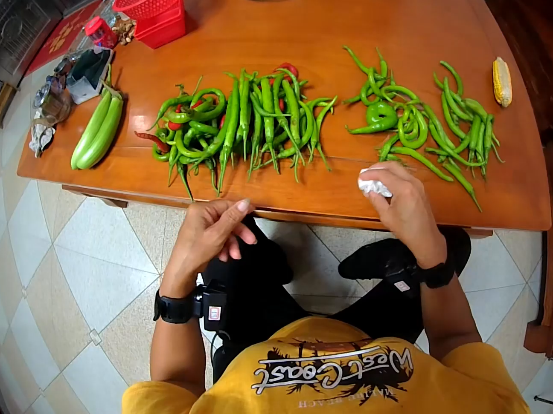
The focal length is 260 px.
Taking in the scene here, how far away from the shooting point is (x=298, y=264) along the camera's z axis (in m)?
0.88

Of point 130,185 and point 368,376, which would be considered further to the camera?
point 130,185

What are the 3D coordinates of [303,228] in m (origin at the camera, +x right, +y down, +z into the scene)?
(0.094, 0.075, 0.911)

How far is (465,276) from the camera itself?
0.81 metres

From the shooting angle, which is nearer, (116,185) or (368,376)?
(368,376)

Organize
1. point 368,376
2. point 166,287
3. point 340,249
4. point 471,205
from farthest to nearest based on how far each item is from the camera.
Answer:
point 340,249 > point 471,205 > point 166,287 > point 368,376

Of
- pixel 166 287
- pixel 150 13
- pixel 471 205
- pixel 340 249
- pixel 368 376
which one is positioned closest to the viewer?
pixel 368 376

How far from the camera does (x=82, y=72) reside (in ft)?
1.41

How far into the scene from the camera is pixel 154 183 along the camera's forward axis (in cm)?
41.2

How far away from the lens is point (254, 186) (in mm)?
390

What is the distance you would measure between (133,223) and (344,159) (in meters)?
0.95

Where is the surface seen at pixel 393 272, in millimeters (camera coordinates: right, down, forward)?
(152, 88, 315)

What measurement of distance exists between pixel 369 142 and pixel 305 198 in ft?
0.44

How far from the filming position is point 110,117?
16.82 inches

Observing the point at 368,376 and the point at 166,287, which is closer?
the point at 368,376

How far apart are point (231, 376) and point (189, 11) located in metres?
0.74

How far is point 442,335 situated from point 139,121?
64.2 cm

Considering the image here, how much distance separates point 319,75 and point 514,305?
51.80 inches

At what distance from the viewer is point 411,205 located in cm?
27.7

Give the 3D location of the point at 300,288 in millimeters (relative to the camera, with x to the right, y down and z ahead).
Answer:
(81, 284, 876)

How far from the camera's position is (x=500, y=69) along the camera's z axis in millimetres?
349

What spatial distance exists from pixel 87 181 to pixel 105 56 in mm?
334

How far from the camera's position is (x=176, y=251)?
11.17 inches
